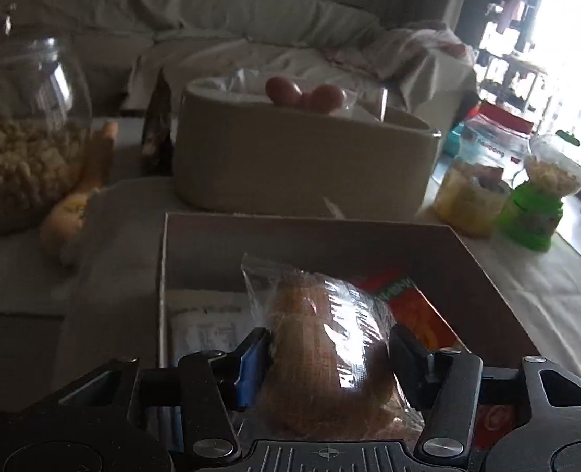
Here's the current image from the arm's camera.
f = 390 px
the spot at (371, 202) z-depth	34.8 cm
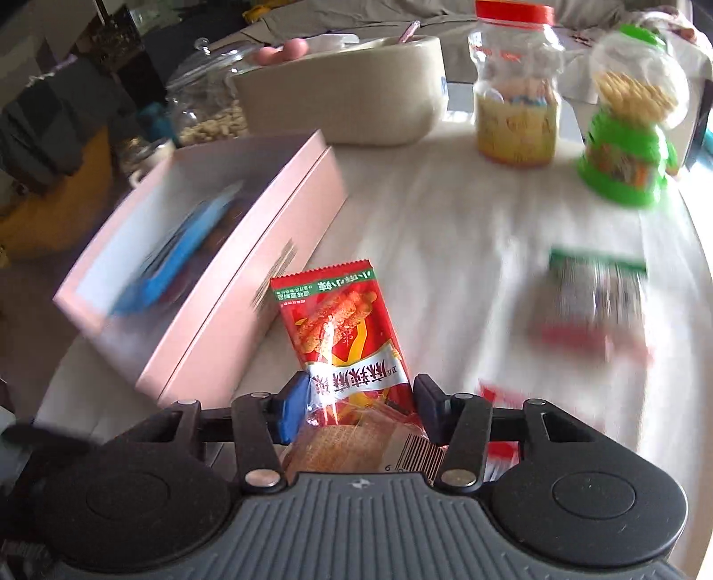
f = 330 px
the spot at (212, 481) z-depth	5.1 cm
